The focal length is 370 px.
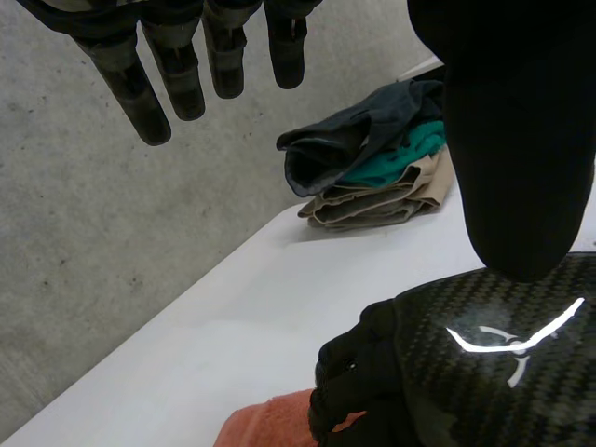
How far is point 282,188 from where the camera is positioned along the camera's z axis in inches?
38.51

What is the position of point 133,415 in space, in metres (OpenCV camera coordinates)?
(-0.188, 0.215, 0.412)

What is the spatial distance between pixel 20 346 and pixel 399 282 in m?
0.54

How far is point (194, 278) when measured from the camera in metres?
0.74

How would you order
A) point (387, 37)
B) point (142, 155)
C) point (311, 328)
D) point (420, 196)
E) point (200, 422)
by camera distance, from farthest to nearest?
point (387, 37)
point (142, 155)
point (420, 196)
point (311, 328)
point (200, 422)

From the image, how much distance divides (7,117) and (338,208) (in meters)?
0.52

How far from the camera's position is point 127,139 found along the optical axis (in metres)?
0.67

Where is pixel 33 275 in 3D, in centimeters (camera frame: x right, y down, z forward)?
(-39.5, 7.2, 54.0)

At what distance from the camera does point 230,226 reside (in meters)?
0.83

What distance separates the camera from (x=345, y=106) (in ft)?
4.16

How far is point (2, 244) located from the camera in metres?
0.52

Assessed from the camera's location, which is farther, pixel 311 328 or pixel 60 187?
pixel 60 187

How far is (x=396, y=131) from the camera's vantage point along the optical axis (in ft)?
1.68

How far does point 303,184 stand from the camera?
58.5 cm

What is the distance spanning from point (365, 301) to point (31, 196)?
0.52 m

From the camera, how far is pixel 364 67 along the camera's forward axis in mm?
1415

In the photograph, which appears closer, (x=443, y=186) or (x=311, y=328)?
(x=311, y=328)

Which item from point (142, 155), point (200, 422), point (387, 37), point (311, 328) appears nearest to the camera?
point (200, 422)

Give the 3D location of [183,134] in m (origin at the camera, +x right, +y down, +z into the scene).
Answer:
(-0.241, -0.193, 0.765)

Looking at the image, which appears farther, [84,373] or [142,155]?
[142,155]

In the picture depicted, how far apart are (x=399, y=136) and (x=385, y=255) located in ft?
0.57

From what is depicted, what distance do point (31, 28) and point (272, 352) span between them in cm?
62.6

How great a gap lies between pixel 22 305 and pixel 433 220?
0.61 metres
